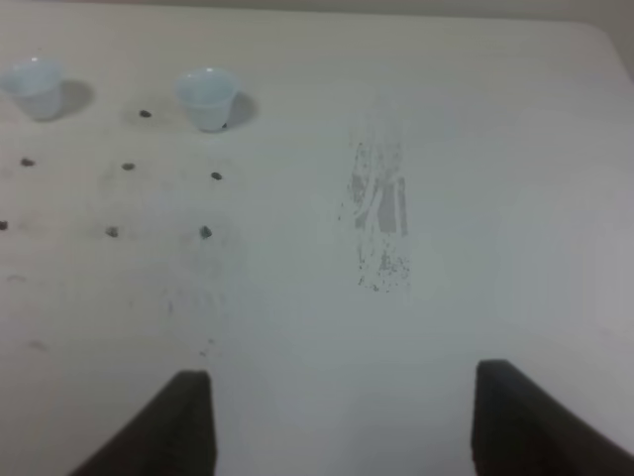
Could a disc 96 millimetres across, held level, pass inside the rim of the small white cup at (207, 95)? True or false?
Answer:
False.
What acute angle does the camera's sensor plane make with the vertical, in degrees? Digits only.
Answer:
50
